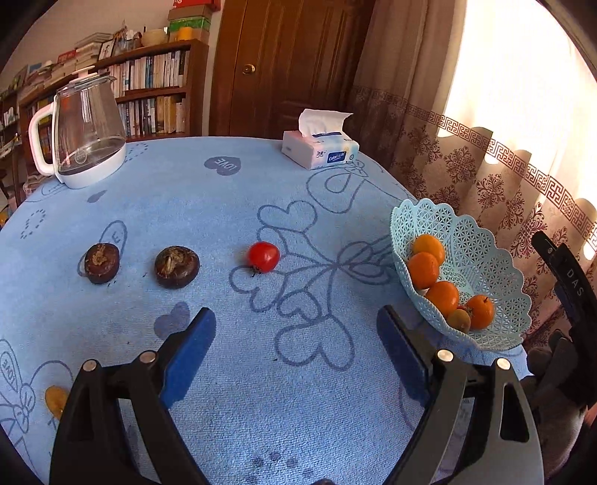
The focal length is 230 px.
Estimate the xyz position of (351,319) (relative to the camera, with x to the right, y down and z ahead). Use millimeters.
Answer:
(47, 62, 185)

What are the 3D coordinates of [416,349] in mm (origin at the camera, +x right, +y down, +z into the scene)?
(45, 38, 70)

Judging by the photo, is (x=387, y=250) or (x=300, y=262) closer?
(x=300, y=262)

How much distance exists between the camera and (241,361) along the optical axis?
0.144 m

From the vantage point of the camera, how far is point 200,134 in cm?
116.9

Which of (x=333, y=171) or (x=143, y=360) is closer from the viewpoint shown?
(x=143, y=360)

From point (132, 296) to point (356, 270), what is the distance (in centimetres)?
21.7

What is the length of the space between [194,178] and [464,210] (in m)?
0.698

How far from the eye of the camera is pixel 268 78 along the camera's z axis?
3.412 ft

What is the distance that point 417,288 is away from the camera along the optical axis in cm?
21.3

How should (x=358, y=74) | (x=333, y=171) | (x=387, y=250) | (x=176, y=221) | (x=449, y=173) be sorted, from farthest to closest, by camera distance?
(x=358, y=74) > (x=449, y=173) > (x=333, y=171) > (x=387, y=250) > (x=176, y=221)

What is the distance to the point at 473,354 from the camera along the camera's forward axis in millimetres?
165

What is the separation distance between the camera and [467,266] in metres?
0.254

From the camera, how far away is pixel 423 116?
0.765m

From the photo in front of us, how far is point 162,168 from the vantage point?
1.028 feet

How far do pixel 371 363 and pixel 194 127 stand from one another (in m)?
1.309

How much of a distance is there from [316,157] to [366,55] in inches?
36.60
